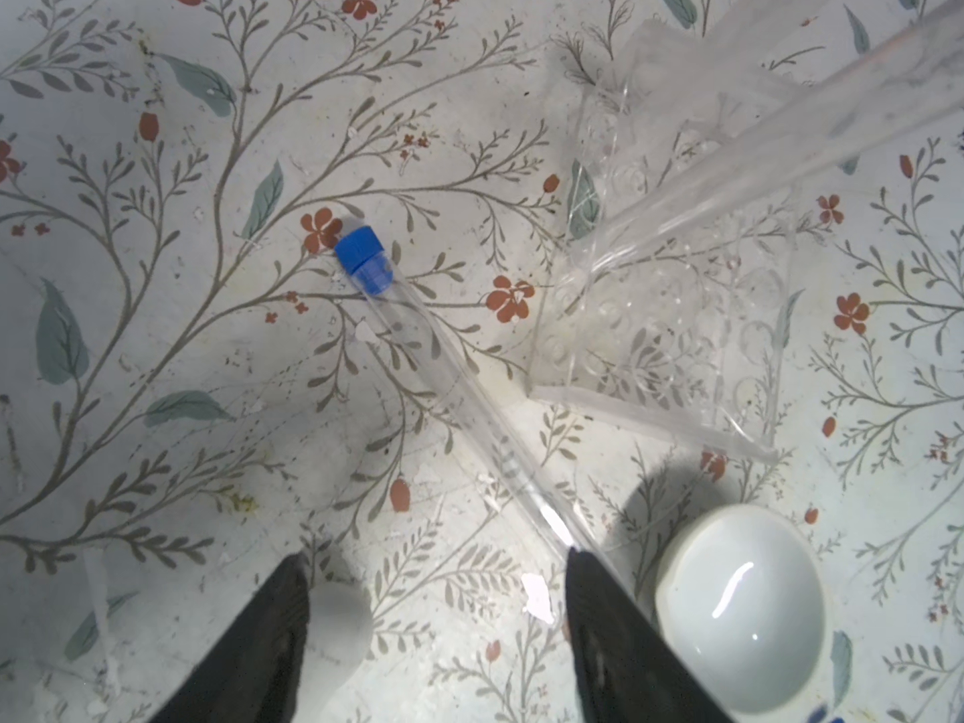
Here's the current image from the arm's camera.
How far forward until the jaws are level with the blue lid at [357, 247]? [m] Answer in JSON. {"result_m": 0.089}
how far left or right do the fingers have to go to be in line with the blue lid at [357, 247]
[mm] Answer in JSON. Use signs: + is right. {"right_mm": -25}
